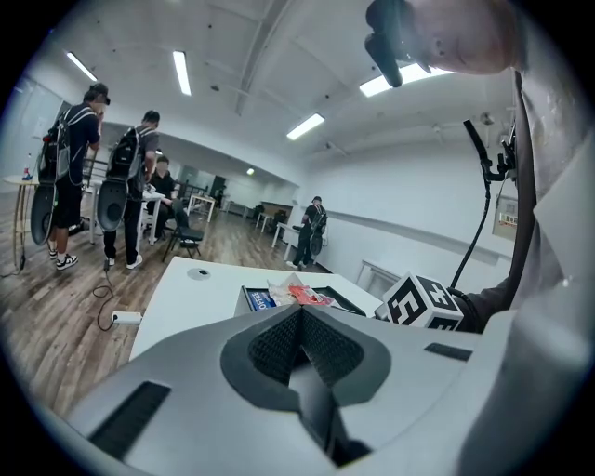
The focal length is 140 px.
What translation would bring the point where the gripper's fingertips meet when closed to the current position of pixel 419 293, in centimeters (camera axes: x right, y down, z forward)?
(12.1, 0.9, 0.8)

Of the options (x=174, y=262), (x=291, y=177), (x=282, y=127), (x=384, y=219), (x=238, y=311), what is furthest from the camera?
(x=291, y=177)

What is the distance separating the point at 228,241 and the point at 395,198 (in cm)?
349.0

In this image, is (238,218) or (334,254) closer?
(334,254)

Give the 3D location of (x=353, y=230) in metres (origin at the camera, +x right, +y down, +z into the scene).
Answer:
(1.146, -0.120, 2.871)

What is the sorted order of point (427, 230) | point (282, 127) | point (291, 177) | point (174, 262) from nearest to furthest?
point (174, 262), point (427, 230), point (282, 127), point (291, 177)

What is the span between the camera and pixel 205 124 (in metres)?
2.716

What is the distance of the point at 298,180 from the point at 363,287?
3.724 meters

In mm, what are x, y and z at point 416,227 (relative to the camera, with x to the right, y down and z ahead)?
(1802, -130, 1799)

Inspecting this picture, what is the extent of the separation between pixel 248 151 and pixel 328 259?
3675mm

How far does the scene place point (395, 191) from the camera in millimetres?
2162

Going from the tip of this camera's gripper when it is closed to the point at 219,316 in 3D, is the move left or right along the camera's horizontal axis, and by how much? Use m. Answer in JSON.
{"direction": "left", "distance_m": 0.169}

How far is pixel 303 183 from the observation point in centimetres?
463.2

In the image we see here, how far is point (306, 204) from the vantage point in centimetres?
434.9

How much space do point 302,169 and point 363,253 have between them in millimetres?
3405

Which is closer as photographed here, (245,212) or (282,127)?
(282,127)

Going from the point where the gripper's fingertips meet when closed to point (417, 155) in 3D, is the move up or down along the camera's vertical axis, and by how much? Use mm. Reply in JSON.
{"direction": "up", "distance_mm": 1451}

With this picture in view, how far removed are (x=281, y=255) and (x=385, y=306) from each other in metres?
3.337

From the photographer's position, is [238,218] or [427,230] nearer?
[427,230]

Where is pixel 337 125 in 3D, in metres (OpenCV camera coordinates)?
(0.825, -2.427, 2.595)

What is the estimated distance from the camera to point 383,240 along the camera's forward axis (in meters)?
2.303

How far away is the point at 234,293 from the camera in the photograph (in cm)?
33.4

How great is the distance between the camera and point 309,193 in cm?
432.5

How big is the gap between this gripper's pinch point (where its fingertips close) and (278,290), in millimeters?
138

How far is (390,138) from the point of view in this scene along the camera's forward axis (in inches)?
84.16

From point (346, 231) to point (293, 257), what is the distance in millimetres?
1442

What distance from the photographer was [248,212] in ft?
18.574
